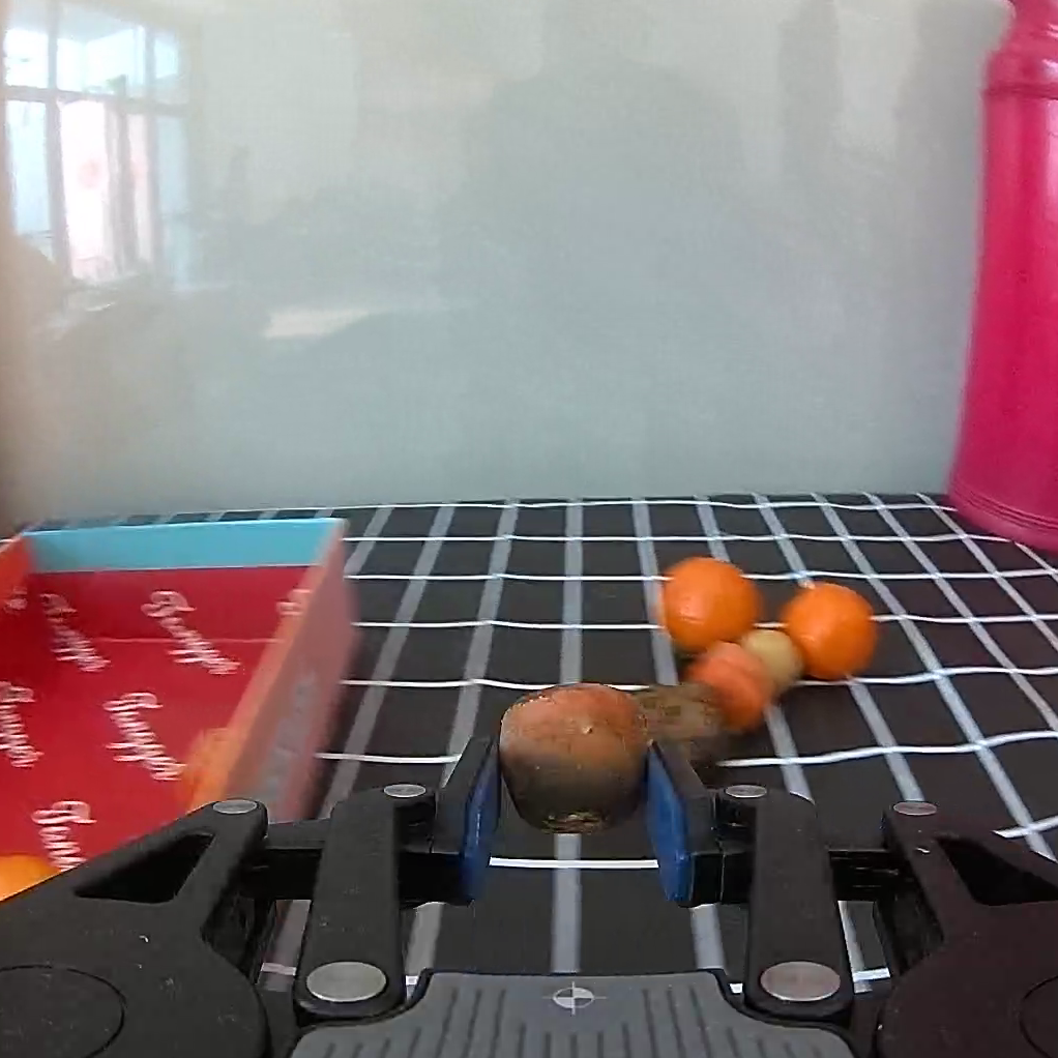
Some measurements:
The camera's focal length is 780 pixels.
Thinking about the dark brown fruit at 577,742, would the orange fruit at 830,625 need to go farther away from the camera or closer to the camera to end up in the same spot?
closer
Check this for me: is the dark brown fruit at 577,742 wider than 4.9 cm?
no
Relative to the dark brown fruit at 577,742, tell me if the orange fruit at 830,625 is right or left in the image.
right
